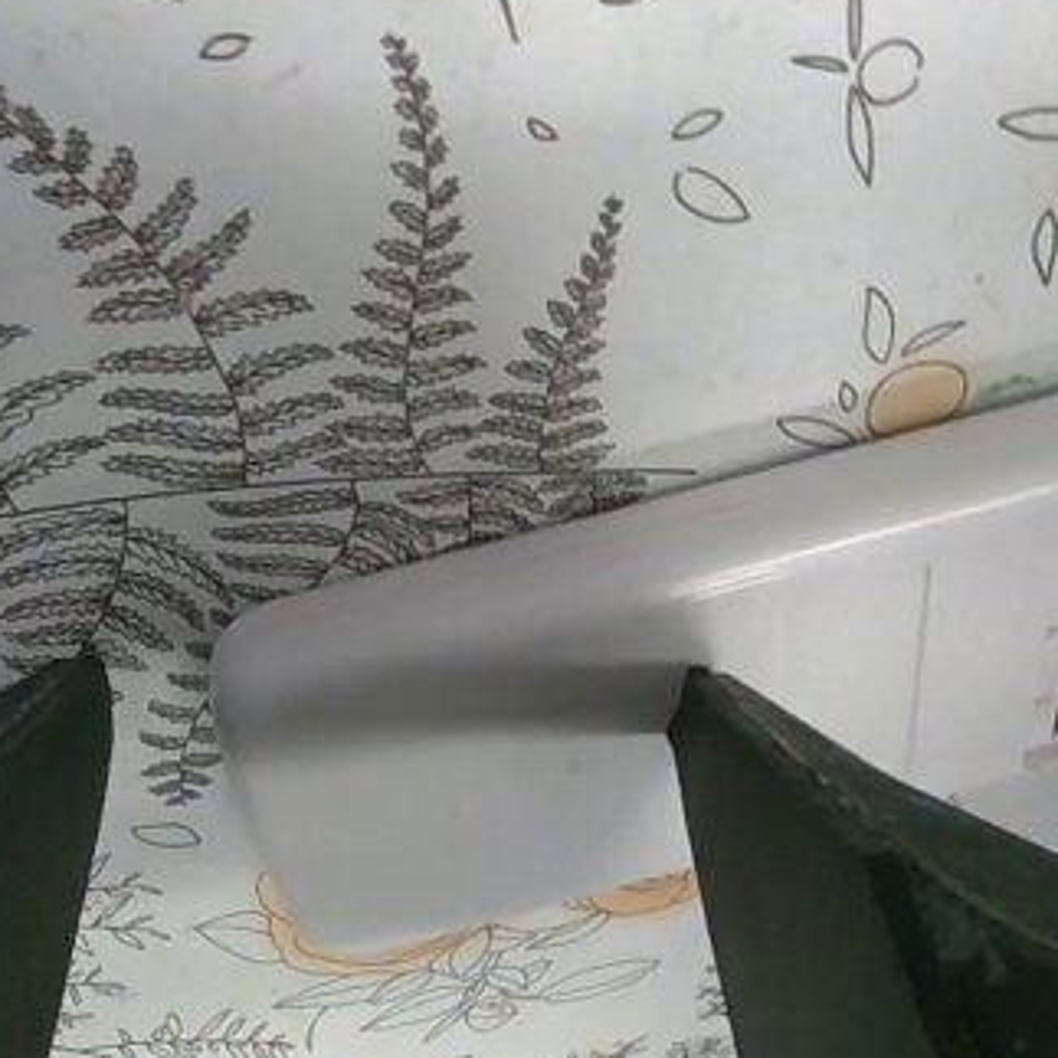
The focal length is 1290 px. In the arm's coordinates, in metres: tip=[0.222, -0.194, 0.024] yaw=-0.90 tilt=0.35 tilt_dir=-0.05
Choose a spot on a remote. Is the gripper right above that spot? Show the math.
Remote: pixel (692, 617)
Where the gripper would land: (391, 697)
Error right in the image ~ 0.032 m
Error up in the image ~ 0.012 m
Image right, in the arm's axes = (cos(yaw), sin(yaw)) = (cos(-0.90), sin(-0.90)) = (0.622, -0.783)
Image up, in the arm's axes = (-sin(yaw), cos(yaw)) = (0.783, 0.622)
Move = error right * image right + error up * image up = 0.032 * (0.622, -0.783) + 0.012 * (0.783, 0.622) = (0.029, -0.018) m
Goal = tip + move = (0.222, -0.194) + (0.029, -0.018) = (0.251, -0.212) m
Length of the move = sqrt(0.029**2 + (-0.018)**2) = 0.034 m
Lined up (within 0.02 m)? 0.034 >= 0.02, so no
